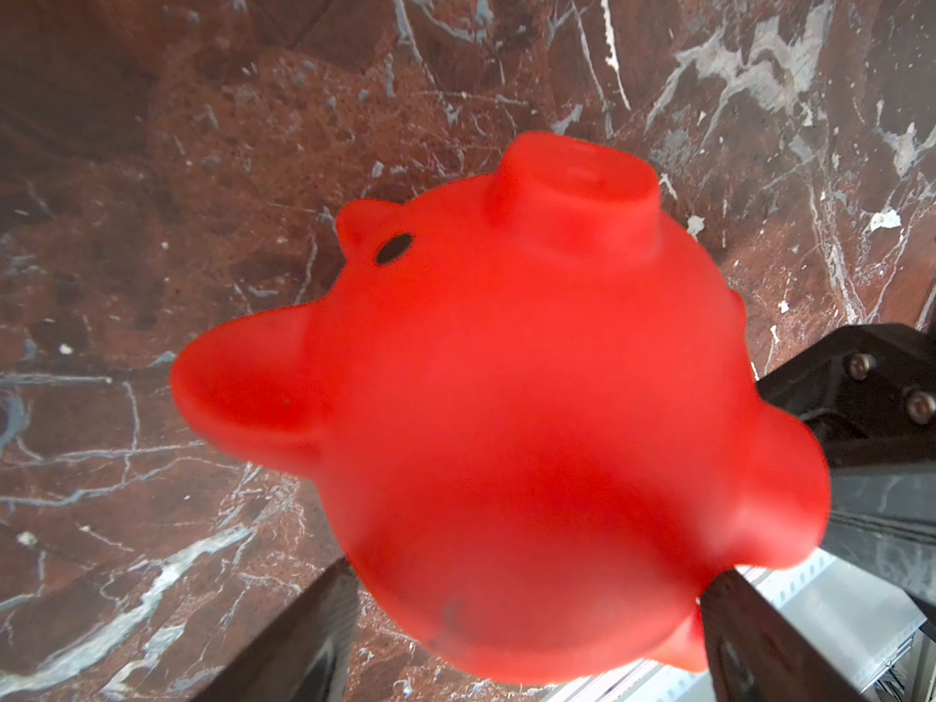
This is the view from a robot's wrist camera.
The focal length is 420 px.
Q: How distant is the red piggy bank at 531,430 from the gripper fingertips?
A: 1.9in
